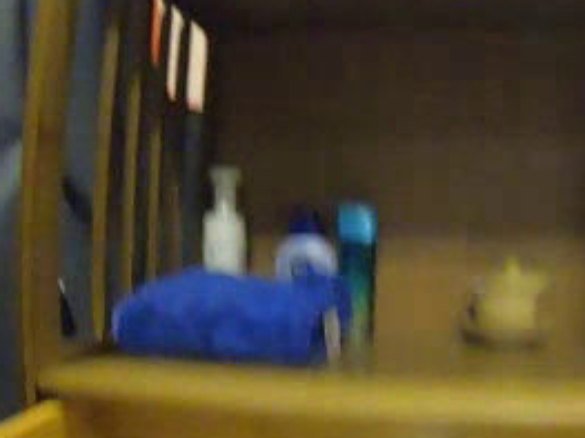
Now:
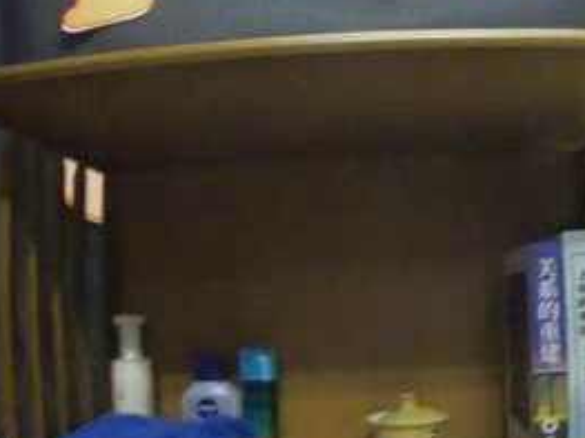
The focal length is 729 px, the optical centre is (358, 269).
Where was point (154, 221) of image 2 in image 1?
[257, 83]
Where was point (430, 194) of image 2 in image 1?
[533, 82]
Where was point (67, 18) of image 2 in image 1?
out of view
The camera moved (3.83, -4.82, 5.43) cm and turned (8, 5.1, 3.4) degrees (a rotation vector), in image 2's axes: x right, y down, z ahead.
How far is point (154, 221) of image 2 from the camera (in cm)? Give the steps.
Same point in image 1: (257, 83)
Lens distortion: too large to triangulate
Estimated depth ~ 79.3 cm
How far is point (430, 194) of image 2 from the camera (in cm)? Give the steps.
Same point in image 1: (533, 82)
Lens distortion: too large to triangulate
Estimated depth ~ 77.6 cm
